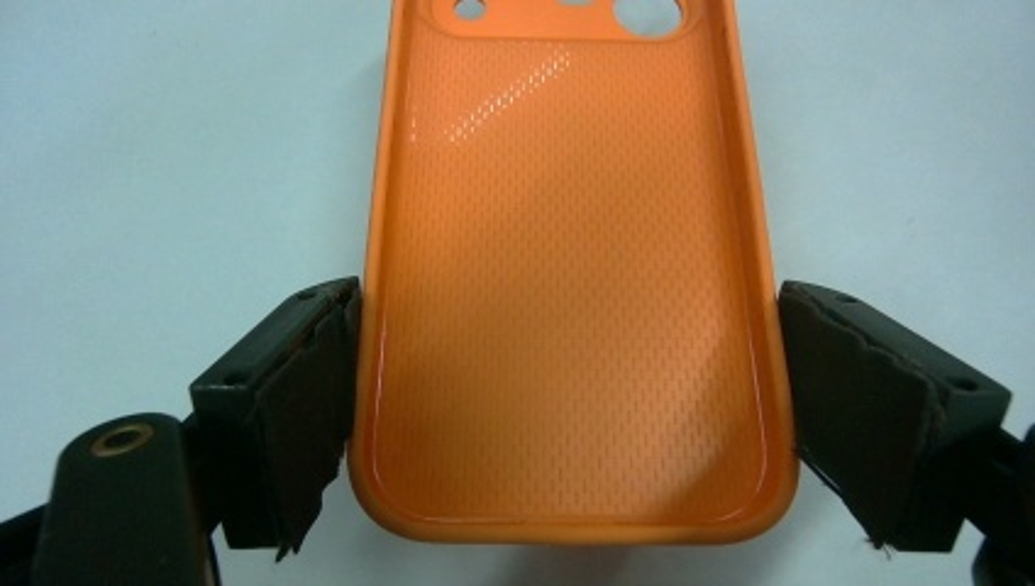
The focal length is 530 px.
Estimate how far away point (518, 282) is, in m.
0.096
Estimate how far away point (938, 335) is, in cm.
12.8
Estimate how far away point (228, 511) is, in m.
0.065
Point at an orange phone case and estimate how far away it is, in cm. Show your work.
Location: (567, 279)
Opposite edges: (367, 272), (772, 272)
Size in pixels = 772 − 367 = 405 px
Actual size ≈ 6.9 cm
Distance from the camera = focal length × actual size ÷ size in pixels = 530 × 6.9 ÷ 405 = 9.0 cm
